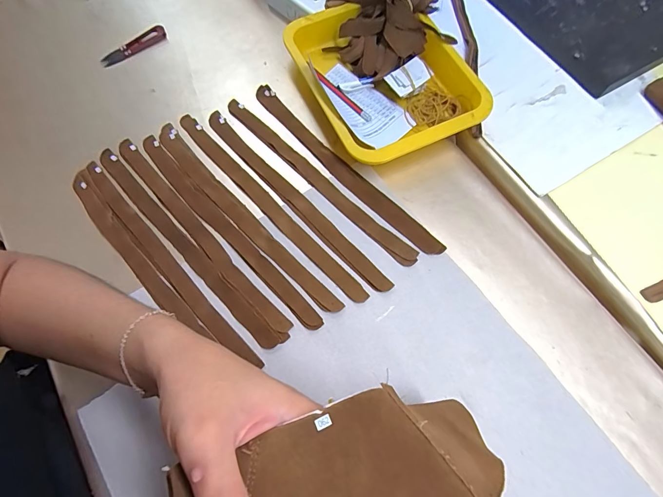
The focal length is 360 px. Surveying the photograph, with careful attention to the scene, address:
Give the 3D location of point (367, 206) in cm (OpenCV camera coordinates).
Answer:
(4.4, -5.1, 43.5)

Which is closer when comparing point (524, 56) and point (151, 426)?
point (151, 426)

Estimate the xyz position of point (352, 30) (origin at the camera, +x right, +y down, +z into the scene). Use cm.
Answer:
(2.9, -30.3, 49.9)

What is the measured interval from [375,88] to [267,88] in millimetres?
149

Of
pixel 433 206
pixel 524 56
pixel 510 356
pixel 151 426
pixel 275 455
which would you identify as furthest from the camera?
pixel 524 56

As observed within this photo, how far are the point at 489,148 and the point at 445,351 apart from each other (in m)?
0.272

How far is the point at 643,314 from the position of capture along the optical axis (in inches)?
15.38

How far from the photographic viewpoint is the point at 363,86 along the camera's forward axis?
493 mm

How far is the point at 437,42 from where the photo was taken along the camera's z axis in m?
0.477

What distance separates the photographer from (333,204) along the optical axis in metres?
0.434

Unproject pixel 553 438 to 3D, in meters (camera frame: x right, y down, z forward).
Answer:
(0.214, 0.183, 0.345)

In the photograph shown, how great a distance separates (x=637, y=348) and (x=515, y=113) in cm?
32.0

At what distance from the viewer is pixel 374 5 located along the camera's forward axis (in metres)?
0.475

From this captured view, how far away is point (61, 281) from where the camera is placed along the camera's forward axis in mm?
271

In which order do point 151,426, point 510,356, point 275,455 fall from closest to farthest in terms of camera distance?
point 275,455 < point 151,426 < point 510,356

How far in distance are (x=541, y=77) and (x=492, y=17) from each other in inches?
4.90

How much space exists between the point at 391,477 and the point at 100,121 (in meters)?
0.541

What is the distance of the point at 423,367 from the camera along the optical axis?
0.367m

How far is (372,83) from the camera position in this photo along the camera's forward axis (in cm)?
49.3

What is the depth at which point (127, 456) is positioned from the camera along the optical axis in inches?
12.85

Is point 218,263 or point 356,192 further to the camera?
point 356,192

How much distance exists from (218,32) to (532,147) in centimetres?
47.7

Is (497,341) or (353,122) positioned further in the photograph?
(353,122)
